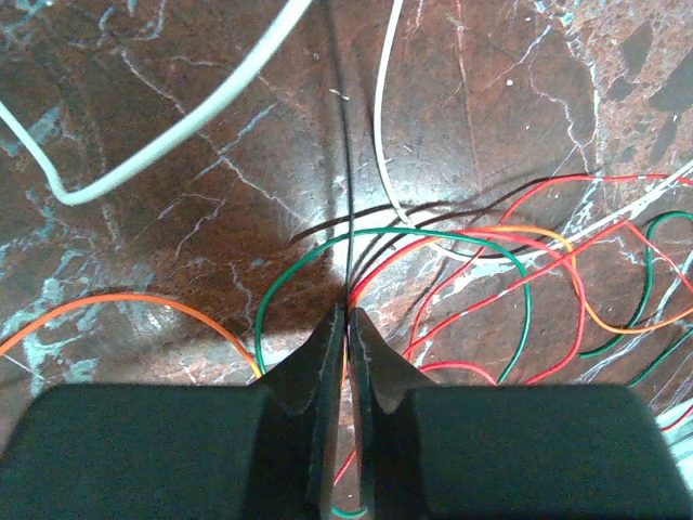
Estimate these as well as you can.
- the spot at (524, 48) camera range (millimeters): 130
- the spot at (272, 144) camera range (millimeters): 117
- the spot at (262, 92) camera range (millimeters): 110
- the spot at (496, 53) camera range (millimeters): 127
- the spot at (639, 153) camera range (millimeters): 167
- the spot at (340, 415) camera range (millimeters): 174
